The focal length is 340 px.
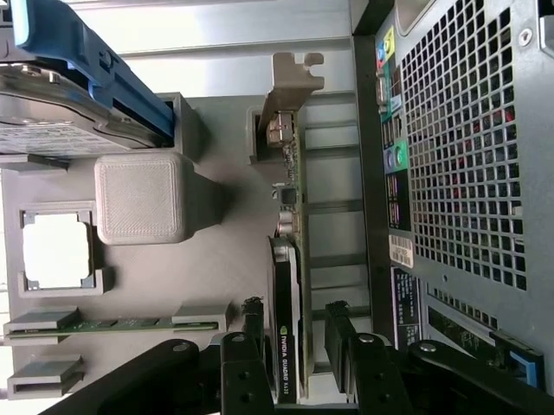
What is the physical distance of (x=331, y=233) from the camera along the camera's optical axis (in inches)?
9.88

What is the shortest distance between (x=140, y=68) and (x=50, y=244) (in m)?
0.138

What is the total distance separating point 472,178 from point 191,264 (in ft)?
0.605

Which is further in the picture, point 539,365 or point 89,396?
point 539,365

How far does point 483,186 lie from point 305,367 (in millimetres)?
119

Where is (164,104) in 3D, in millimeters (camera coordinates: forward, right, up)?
(189, -62, 60)

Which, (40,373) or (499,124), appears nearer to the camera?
(499,124)

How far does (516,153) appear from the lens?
112mm

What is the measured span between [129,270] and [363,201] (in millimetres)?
173

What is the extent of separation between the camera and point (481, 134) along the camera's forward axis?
12.6 cm

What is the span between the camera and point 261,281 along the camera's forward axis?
0.247 meters

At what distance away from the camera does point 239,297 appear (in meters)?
0.246

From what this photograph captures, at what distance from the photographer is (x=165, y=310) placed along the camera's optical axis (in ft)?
0.805

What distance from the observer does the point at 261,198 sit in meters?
0.245

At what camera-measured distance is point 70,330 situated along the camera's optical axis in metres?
0.216

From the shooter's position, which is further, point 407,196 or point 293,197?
point 407,196

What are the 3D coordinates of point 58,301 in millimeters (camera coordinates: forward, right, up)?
(242, -156, -64)

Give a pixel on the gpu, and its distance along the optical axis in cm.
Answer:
(291, 259), 17.0 cm
